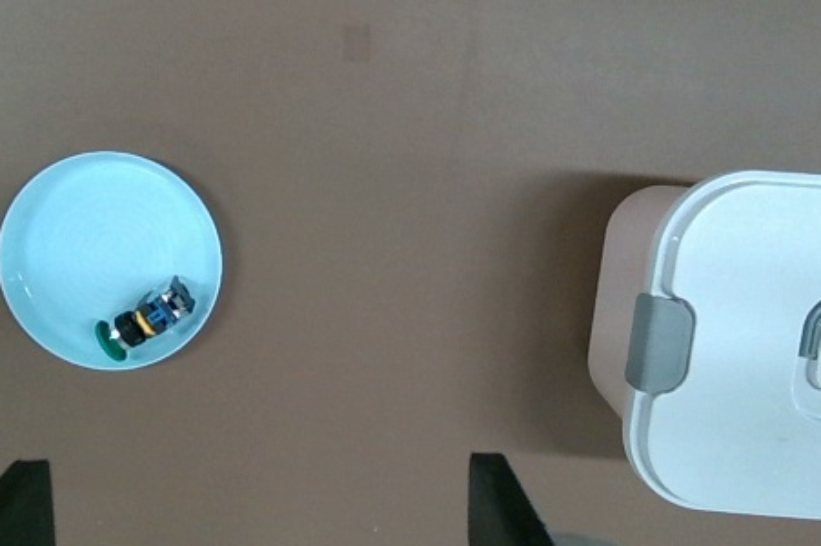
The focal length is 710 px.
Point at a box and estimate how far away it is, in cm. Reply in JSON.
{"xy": [760, 343], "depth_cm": 45.5}
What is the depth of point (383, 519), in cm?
63.5
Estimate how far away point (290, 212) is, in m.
0.596
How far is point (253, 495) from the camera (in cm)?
62.9
